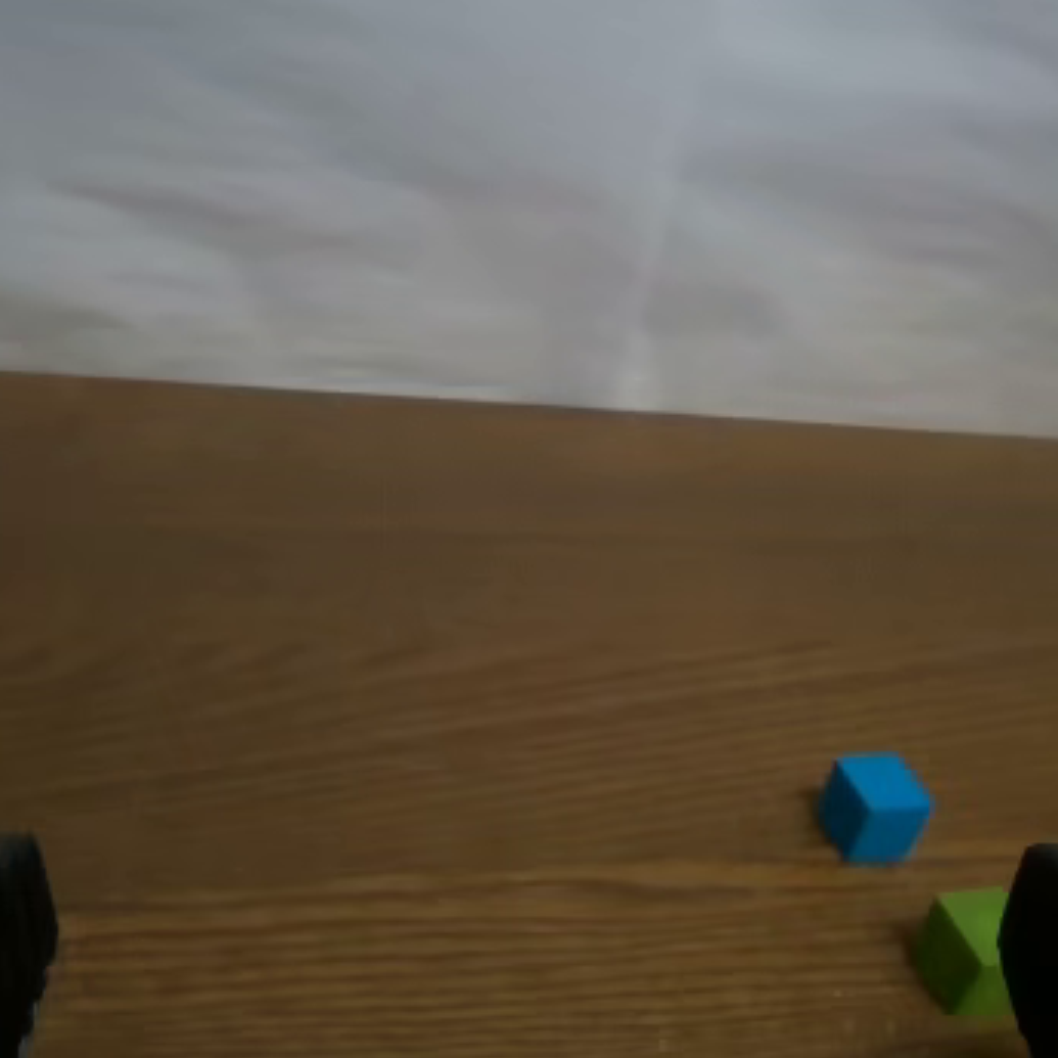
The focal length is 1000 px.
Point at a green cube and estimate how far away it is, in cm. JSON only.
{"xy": [955, 955], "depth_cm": 30.0}
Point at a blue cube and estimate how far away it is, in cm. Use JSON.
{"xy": [875, 811], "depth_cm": 34.1}
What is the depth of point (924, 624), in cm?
50.5
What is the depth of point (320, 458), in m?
0.553
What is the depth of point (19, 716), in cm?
34.7
